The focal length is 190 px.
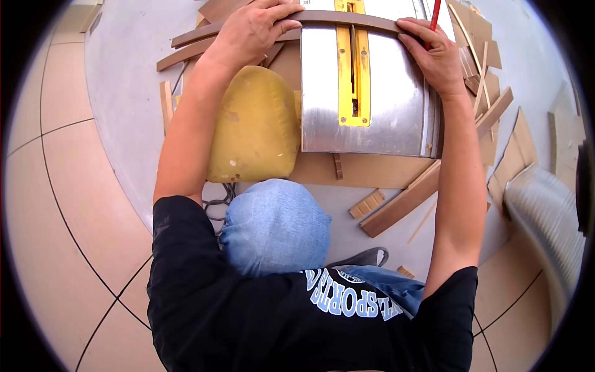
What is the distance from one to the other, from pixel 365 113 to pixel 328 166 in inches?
12.11

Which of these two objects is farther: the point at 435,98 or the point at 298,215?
the point at 435,98

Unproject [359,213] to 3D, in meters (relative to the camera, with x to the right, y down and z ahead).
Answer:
(0.202, 0.086, 0.631)

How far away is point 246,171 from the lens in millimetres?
363

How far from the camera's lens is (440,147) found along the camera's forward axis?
0.27 metres

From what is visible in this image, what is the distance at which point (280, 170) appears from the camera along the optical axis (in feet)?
1.22

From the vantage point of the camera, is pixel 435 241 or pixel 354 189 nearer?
pixel 435 241

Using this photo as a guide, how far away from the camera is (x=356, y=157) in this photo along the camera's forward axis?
0.57m

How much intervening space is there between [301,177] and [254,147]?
0.28m

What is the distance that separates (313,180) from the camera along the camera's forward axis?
1.949 feet

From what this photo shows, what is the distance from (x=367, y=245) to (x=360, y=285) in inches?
17.61

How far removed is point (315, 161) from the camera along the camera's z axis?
0.57 m

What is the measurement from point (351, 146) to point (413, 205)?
0.46 meters

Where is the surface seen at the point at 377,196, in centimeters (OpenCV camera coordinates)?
(25.5, 2.7, 59.9)

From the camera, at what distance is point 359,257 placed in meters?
0.68

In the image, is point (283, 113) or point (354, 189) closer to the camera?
point (283, 113)

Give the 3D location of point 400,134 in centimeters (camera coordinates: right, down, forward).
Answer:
(16.3, -8.7, 27.2)

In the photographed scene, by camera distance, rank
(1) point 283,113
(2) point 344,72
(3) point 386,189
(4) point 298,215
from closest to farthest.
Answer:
(4) point 298,215 < (2) point 344,72 < (1) point 283,113 < (3) point 386,189

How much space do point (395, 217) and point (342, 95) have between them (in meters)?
0.52

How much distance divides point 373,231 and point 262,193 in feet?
1.78

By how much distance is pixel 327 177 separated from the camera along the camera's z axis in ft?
1.92

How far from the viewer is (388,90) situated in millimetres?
253

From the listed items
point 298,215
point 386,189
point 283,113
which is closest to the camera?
point 298,215
